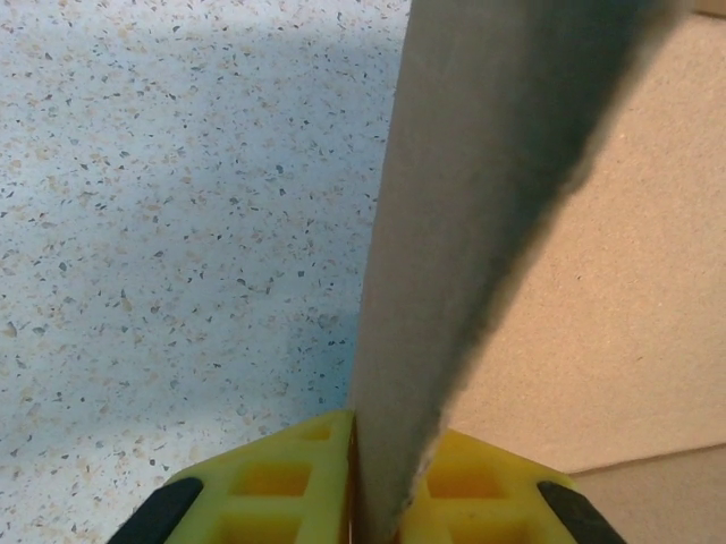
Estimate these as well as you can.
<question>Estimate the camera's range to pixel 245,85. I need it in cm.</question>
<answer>21.8 centimetres.</answer>
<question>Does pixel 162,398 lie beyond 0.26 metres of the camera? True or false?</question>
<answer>False.</answer>
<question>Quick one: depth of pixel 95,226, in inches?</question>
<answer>7.2 inches.</answer>
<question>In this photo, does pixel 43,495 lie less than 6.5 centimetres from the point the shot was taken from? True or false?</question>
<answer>False.</answer>
